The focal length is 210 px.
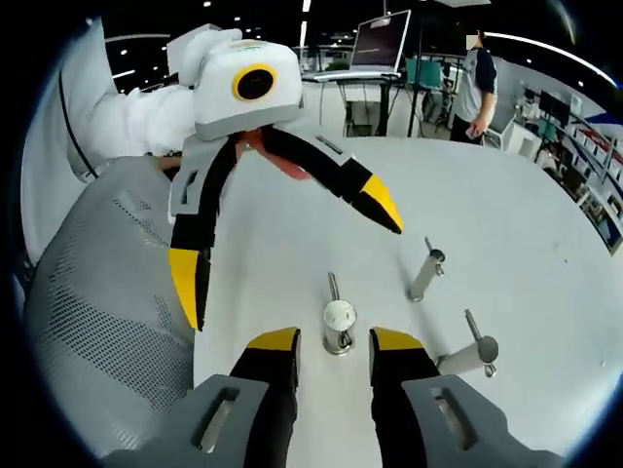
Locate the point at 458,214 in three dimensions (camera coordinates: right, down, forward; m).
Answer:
(0.202, -0.036, 0.263)

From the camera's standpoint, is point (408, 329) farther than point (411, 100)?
No

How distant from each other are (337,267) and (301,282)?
0.040 meters

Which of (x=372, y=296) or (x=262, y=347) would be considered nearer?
(x=262, y=347)

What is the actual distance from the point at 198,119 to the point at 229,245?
16.9 cm

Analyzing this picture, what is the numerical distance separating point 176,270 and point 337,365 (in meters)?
0.135

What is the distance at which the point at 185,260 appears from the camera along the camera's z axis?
0.097m

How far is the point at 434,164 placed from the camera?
14.87 inches

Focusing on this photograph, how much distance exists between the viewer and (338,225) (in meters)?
0.255

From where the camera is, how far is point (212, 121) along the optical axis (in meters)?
0.101

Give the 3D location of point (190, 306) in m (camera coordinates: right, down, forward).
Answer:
(-0.074, 0.037, 0.093)

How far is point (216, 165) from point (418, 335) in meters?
0.209

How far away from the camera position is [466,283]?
0.185 m

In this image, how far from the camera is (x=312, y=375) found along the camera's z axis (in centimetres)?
13.8

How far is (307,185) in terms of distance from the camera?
32.0cm

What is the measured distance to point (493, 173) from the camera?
0.376 meters

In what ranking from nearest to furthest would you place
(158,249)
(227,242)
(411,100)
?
(158,249) → (227,242) → (411,100)
